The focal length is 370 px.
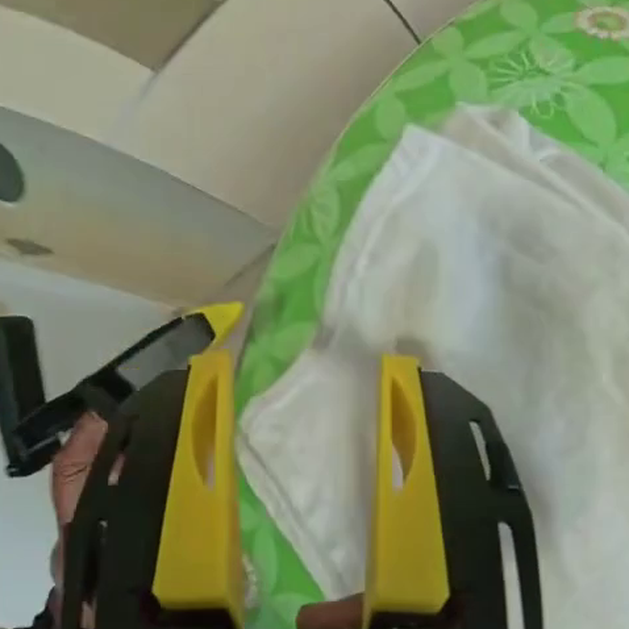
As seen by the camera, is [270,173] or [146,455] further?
[270,173]

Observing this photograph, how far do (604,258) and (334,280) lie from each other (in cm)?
15.0

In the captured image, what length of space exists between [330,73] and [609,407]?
56.2cm

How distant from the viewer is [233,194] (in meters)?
0.683

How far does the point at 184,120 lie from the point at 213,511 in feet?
2.005

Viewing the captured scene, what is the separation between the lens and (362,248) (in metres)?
0.215

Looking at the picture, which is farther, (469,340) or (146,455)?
(469,340)

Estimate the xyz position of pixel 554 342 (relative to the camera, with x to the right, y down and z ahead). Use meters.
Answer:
(0.114, 0.008, 0.154)

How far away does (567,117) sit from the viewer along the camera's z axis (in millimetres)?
206

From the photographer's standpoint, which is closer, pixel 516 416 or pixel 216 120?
pixel 516 416

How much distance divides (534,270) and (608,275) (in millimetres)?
37

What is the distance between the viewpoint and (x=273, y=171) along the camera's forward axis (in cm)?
65.7

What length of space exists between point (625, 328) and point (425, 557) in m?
0.151

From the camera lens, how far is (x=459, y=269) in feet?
0.614

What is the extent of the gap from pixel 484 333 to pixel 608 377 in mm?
64

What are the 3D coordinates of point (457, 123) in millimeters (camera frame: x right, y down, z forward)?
(87, -123, 211)

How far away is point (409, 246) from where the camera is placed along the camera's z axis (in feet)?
0.665

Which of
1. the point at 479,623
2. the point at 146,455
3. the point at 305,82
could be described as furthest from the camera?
the point at 305,82

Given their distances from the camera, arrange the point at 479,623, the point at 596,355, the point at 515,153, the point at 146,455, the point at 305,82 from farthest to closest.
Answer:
the point at 305,82
the point at 515,153
the point at 596,355
the point at 146,455
the point at 479,623

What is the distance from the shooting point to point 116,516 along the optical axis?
62mm

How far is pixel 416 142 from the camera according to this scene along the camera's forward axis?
0.198m

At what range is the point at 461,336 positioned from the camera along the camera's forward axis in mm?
180

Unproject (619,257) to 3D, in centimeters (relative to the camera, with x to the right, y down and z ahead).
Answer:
(14.7, -3.7, 14.6)
